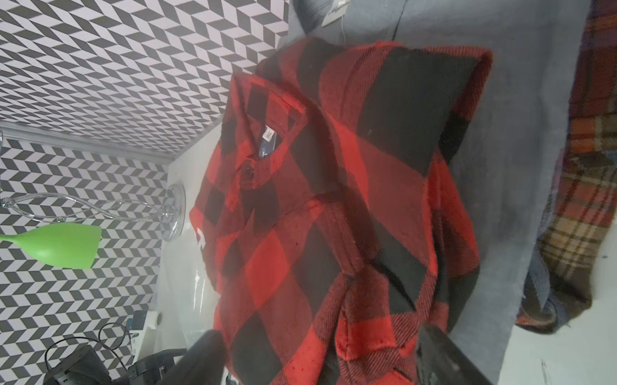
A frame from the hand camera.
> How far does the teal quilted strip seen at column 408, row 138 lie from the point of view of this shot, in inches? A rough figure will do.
No teal quilted strip visible
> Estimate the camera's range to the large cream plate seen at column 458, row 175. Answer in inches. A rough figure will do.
Not in this picture
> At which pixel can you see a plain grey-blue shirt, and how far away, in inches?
column 483, row 15, 5 inches
